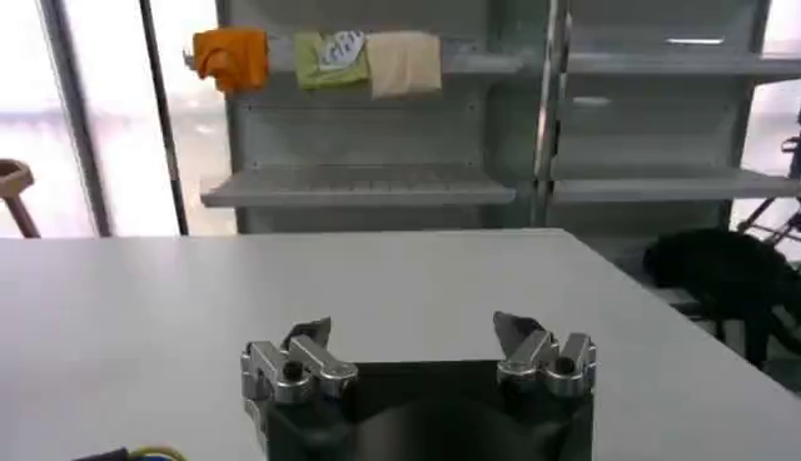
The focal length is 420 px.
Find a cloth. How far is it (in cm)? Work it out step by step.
Position in the image: (229, 48)
Edges: (194, 62), (266, 57)
Size in the image = sqrt((266 - 194)**2 + (62 - 57)**2) = 72 px
True size ~ 18.8 cm
Depth = focal length * true size / size in the image = 420 * 18.8 / 72 = 109.7 cm
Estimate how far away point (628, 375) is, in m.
0.336
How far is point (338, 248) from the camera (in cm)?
60.7
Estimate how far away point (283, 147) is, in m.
1.506
